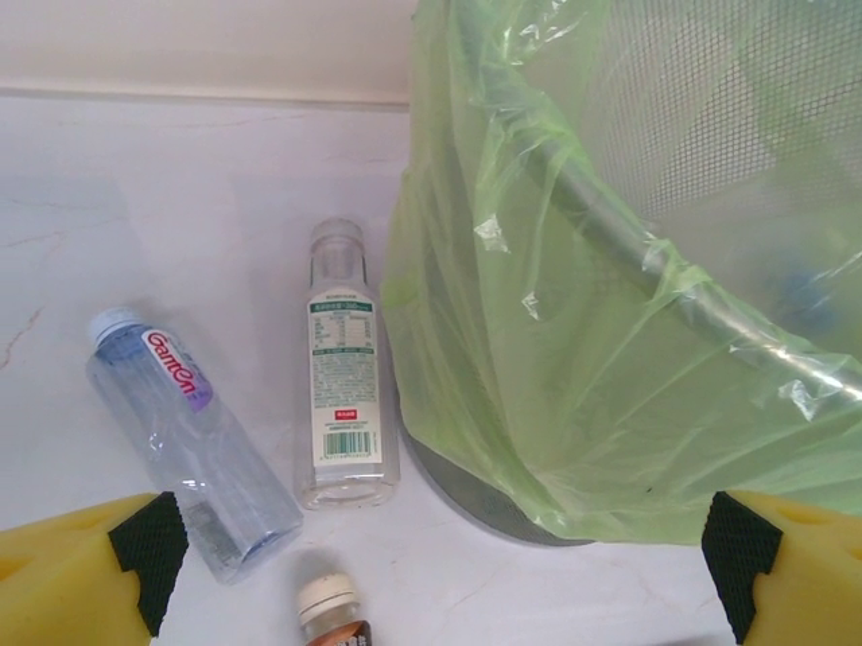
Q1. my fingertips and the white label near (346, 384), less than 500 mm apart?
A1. Yep

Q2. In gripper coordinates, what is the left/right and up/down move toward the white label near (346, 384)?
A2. Left 53 mm / down 95 mm

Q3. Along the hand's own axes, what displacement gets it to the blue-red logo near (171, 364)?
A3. Left 155 mm / down 83 mm / forward 197 mm

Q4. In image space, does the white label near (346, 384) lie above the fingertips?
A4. Yep

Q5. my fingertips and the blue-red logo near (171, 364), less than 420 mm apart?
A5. Yep

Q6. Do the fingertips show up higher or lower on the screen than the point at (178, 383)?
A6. Lower

